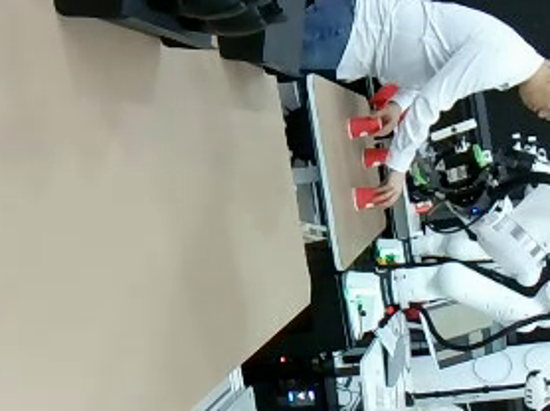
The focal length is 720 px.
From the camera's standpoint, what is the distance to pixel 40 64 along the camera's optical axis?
544 millimetres

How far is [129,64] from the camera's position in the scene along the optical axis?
0.702 metres

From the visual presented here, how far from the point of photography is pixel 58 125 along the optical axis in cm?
56.0

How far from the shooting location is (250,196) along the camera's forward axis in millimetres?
1012

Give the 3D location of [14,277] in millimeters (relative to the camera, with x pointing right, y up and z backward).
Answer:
(-181, -48, -475)

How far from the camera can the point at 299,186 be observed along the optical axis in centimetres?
219.0

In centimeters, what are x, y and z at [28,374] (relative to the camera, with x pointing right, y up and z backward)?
(-17.3, -11.6, -47.1)

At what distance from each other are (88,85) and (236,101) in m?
0.411

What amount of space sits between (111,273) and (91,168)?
0.092m

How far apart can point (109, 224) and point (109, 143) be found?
0.077 meters

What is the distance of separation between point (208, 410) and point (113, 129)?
56.3 cm

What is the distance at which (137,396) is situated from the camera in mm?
610

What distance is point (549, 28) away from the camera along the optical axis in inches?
170.64

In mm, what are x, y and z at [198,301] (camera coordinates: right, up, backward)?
(-84, -105, -781)

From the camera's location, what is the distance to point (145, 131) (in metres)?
0.715

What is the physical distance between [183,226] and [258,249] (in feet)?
0.816

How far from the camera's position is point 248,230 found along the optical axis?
977 mm
